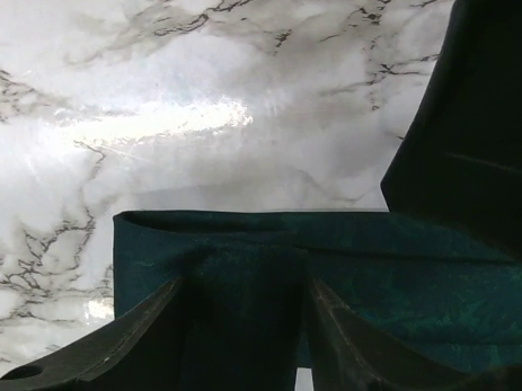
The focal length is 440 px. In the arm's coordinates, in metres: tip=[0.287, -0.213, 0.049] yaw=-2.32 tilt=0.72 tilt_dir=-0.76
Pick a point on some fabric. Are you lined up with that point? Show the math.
Fabric: pixel (469, 308)
Where the gripper would land if lowered vertically: (244, 290)
Offset right in the picture ~ 0.089 m
Offset up in the picture ~ -0.015 m
Picture right, in the arm's axes = (cos(yaw), sin(yaw)) = (cos(-2.32), sin(-2.32)) = (-0.681, -0.732)
Picture up, in the arm's axes = (-sin(yaw), cos(yaw)) = (0.732, -0.681)
Move = offset right * picture right + offset up * picture up = 0.089 * (-0.681, -0.732) + (-0.015) * (0.732, -0.681) = (-0.072, -0.055) m
Goal = tip + move = (0.287, -0.213) + (-0.072, -0.055) = (0.215, -0.268) m
Length of the move = sqrt((-0.072)**2 + (-0.055)**2) = 0.091 m
Lined up (within 0.02 m)? 0.091 >= 0.02, so no
